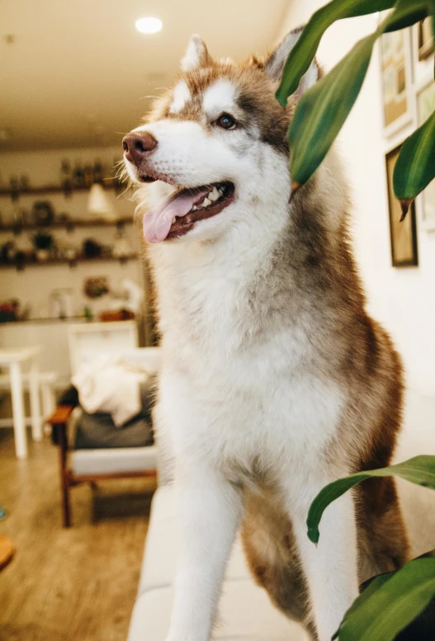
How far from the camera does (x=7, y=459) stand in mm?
4324

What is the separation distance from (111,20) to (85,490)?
328 cm

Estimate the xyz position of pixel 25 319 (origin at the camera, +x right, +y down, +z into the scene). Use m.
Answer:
(-2.71, -0.01, 7.50)

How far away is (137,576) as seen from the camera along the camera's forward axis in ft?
8.26

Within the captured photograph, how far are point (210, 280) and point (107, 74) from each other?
4306mm

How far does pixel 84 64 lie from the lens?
4.43m

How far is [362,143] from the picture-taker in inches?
94.1

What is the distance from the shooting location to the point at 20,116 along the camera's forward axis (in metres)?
5.79

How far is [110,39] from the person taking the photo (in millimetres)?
3979

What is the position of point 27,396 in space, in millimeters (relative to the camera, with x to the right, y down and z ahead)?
(-2397, 959, 6719)

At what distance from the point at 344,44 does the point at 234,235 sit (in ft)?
6.44

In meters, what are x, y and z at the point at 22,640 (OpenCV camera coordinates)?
(-0.76, 1.25, 2.07)

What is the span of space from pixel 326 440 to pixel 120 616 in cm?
173

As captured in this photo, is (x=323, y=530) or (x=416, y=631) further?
(x=323, y=530)

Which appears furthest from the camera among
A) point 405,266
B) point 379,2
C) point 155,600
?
point 405,266

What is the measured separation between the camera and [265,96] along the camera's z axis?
1018mm

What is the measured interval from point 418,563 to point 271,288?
1.79 ft

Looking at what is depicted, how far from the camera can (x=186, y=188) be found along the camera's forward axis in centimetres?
101

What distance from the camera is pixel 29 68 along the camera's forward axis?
14.5 ft

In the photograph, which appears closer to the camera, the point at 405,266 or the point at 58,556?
the point at 405,266

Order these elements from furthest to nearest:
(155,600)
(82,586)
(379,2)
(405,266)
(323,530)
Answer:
(82,586)
(405,266)
(155,600)
(323,530)
(379,2)

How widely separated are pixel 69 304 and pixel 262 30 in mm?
4786
